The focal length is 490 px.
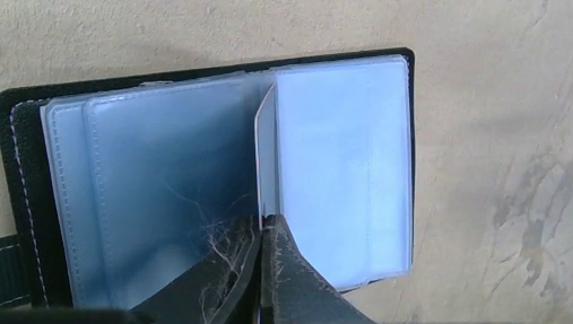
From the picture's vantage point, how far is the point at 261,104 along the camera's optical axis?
15.9cm

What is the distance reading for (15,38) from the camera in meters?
0.128

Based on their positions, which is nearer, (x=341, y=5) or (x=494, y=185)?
(x=341, y=5)

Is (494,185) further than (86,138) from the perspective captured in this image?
Yes

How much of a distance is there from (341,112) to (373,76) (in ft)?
0.066

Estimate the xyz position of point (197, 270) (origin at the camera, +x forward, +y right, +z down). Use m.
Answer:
(0.097, -0.018, 0.021)

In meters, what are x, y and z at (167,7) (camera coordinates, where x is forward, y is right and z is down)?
(0.149, -0.037, -0.048)

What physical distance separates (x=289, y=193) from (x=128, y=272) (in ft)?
0.210

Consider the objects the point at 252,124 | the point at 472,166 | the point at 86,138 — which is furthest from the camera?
the point at 472,166

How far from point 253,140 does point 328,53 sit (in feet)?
0.168

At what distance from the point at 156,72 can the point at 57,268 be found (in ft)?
0.211

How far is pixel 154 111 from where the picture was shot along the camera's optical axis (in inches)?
5.58

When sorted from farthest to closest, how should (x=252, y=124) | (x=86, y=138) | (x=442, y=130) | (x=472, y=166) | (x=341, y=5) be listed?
(x=472, y=166) → (x=442, y=130) → (x=341, y=5) → (x=252, y=124) → (x=86, y=138)

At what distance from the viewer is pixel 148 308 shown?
0.256 ft

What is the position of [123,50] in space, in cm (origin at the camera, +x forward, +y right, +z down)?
(14.4, -4.9, -3.4)

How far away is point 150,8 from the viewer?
0.146 metres

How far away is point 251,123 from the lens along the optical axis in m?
0.162

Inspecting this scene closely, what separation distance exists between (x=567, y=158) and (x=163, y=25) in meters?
0.286

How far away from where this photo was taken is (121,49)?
0.471 ft

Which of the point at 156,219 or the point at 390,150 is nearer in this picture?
the point at 156,219

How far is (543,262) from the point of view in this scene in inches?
12.91

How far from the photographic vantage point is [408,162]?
21.0 centimetres

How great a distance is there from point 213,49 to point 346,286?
11.3cm
